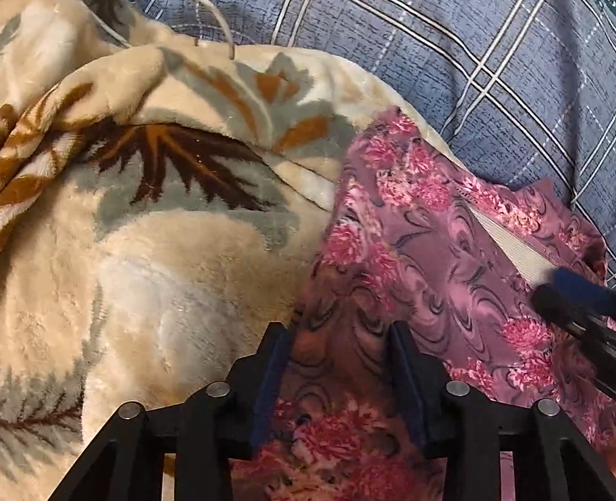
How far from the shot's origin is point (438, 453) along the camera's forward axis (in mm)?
61

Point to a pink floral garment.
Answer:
[433,258]

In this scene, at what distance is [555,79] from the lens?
14.4 cm

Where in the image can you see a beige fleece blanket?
(105, 233)

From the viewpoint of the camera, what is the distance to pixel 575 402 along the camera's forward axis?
136 mm

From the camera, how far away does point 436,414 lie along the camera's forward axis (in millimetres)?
68

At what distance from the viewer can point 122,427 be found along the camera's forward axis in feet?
0.190
